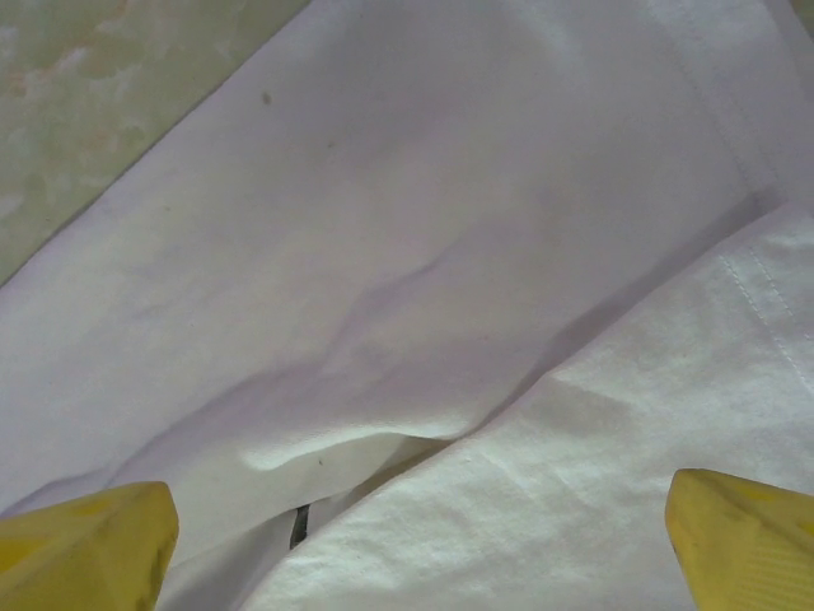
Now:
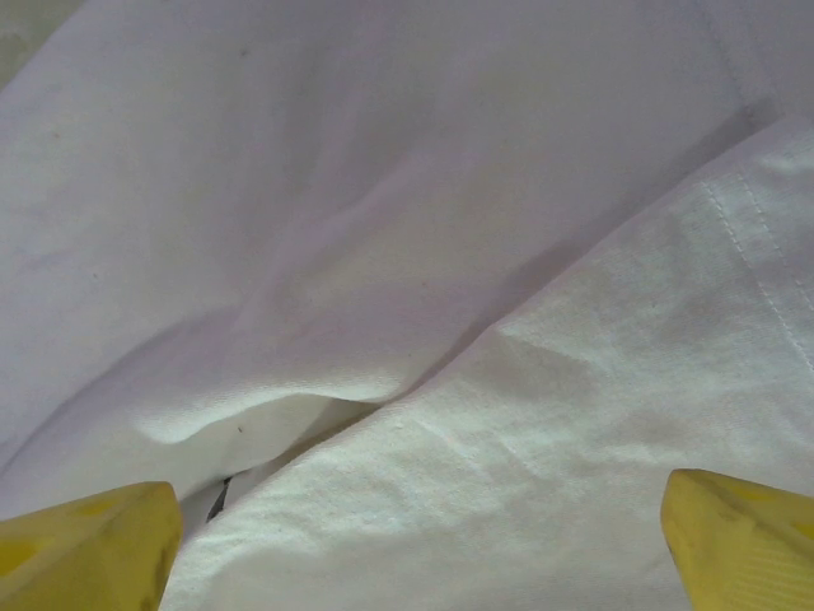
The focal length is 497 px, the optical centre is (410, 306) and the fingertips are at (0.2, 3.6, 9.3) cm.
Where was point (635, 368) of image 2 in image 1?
[671, 409]
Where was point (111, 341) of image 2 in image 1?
[206, 382]
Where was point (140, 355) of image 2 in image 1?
[235, 394]
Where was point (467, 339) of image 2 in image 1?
[526, 384]
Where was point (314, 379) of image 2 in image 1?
[397, 418]
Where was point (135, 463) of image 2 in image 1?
[227, 489]
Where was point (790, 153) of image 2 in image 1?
[791, 233]
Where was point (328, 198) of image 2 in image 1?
[402, 265]
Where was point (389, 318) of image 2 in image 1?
[460, 366]
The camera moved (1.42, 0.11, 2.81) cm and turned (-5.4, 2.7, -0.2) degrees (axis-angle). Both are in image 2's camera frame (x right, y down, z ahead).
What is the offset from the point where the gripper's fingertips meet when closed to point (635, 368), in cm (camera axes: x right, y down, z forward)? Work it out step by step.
Same point in image 1: (671, 409)
Lens distortion: small
With the camera's turn undone = (671, 409) rotated by (5.4, -2.7, 0.2) degrees = (638, 360)
Disparity in y = 360 − 368 = -8 px, too small to triangulate
Depth by eye ≈ 12.6 cm
Right of the camera = (x − centre x) × depth ÷ focal length = (635 − 410) × 12.6 ÷ 497 = 5.7 cm
Down from the camera = (y − centre y) × depth ÷ focal length = (368 − 306) × 12.6 ÷ 497 = 1.6 cm
Offset = (right, down, depth) − fingertips = (5.7, 1.6, 12.6) − (0.2, 3.6, 9.3) = (5.5, -2.0, 3.3) cm
Between the fingers? no
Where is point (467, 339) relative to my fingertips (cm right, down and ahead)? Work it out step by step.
Same point in image 1: (526, 384)
Lens distortion: small
With the camera's turn undone = (526, 384) rotated by (5.4, -2.7, 0.2) degrees = (500, 336)
Disparity in x = 500 − 467 = 33 px
Pixels from centre = 500 − 410 = 90 px
Depth = (focal length × move right − pixels from centre × move ahead) ÷ disparity = (497 × 1.42 − 90 × 2.81) ÷ 33 = (705.74 − 252.9) ÷ 33 = 452.84 ÷ 33 = 13.7 cm
Right of the camera = (x − centre x) × depth ÷ focal length = (467 − 410) × 13.7 ÷ 497 = 1.6 cm
Down from the camera = (y − centre y) × depth ÷ focal length = (339 − 306) × 13.7 ÷ 497 = 0.9 cm
Offset = (right, down, depth) − fingertips = (1.6, 0.9, 13.7) − (0.2, 3.6, 9.3) = (1.4, -2.7, 4.4) cm
Between the fingers? no
